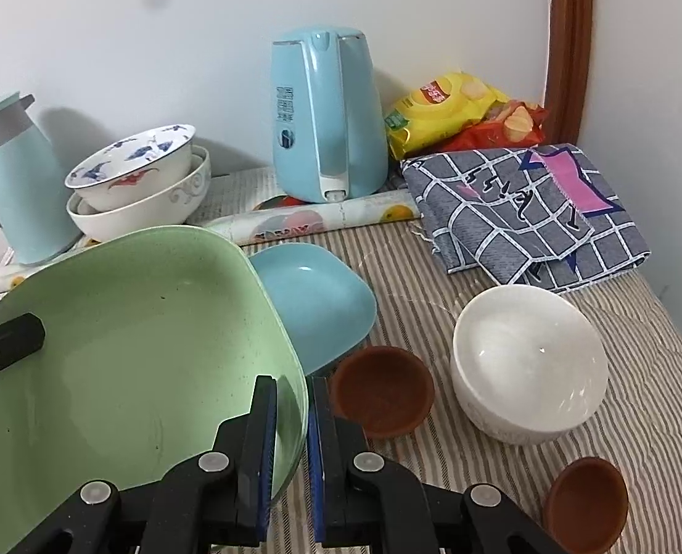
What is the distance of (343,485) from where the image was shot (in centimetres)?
7.1

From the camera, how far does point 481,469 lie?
23.2 cm

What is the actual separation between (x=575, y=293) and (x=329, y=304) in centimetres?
25.8

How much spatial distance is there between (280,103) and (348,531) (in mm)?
418

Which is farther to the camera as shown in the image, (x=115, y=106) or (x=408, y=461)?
(x=115, y=106)

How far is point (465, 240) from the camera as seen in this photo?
1.104 feet

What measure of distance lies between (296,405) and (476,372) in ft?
0.626

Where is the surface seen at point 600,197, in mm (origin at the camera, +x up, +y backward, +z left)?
(99, -381, -323)

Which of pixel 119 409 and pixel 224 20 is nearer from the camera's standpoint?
pixel 119 409

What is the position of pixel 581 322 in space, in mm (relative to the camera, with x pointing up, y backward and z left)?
(-32, -250, -188)

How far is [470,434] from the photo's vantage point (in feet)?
0.824

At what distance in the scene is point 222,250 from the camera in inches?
6.12

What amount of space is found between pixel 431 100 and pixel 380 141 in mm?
114

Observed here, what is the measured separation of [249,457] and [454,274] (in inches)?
12.80

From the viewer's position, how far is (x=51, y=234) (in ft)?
1.337

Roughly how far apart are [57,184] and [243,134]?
0.926ft

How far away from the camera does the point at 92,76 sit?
0.400 meters

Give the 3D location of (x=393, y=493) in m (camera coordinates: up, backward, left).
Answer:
(-0.042, -0.066, -0.011)

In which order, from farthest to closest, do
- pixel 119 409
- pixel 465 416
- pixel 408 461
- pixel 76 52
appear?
1. pixel 76 52
2. pixel 465 416
3. pixel 408 461
4. pixel 119 409

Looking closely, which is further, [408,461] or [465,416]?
[465,416]

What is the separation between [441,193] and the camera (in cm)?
36.0

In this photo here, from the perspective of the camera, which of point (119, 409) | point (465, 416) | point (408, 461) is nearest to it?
point (119, 409)

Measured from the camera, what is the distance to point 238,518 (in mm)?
60
